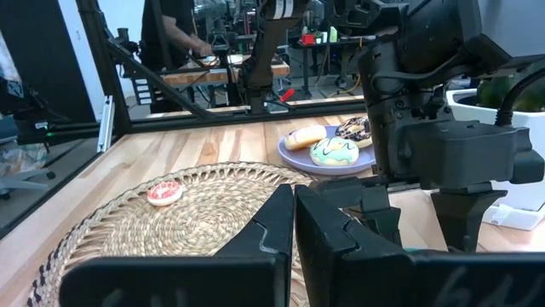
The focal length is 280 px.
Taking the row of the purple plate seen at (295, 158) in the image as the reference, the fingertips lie below it.
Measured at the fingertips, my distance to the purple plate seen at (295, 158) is 40 centimeters.
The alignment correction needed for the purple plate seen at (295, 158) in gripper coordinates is 3 centimeters right and 13 centimeters down.
